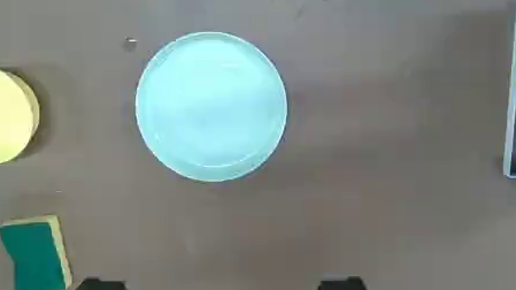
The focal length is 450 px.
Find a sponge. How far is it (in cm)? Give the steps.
Position in the image: (33, 239)
Opposite edges: (13, 261), (63, 248)
Apparent span = √((63 - 13)² + (261 - 248)²) = 52 px
Physical span ≈ 6.8 cm
Distance = focal length · physical span / apparent span = 450 · 6.8 / 52 = 58.8 cm
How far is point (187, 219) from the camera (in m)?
0.597
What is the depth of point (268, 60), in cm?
52.5
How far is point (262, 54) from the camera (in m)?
0.523
